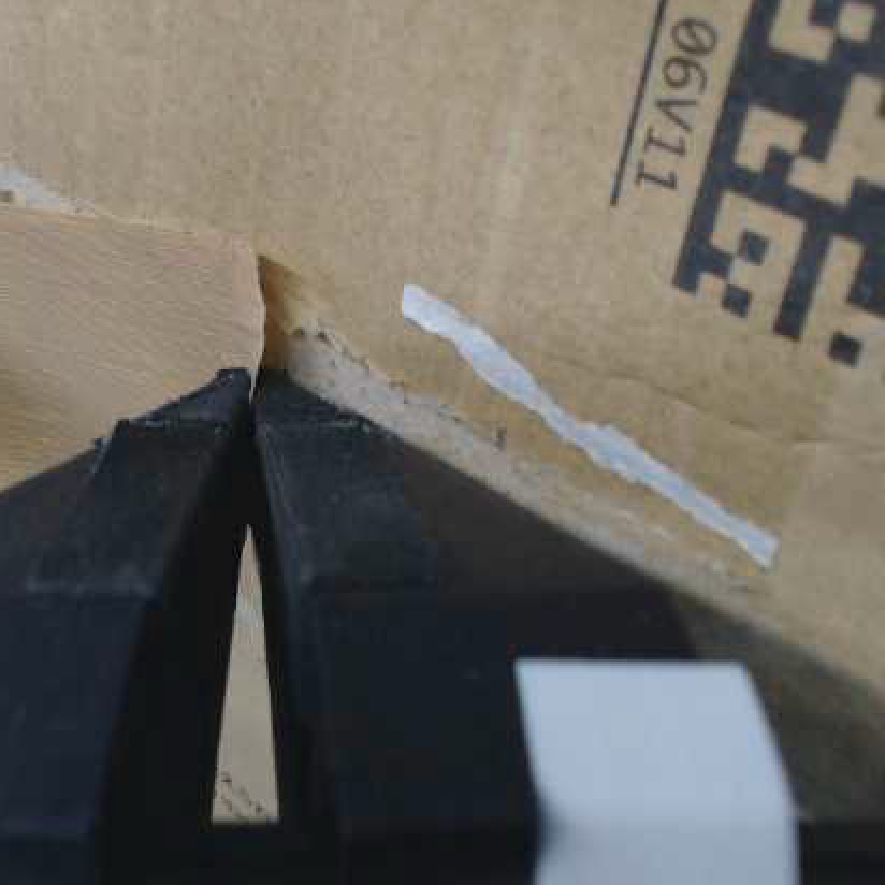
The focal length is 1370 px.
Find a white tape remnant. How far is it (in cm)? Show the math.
Position in the image: (636, 465)
Endpoints: (402, 298), (772, 563)
Size in pixels = sqrt((772 - 402)^2 + (563 - 298)^2) = 455 px
Real size ≈ 3.4 cm
Depth = focal length * real size / size in pixels = 1370 * 3.4 / 455 = 10.2 cm
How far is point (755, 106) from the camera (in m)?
0.081
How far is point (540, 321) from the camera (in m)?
0.098
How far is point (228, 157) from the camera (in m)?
0.120
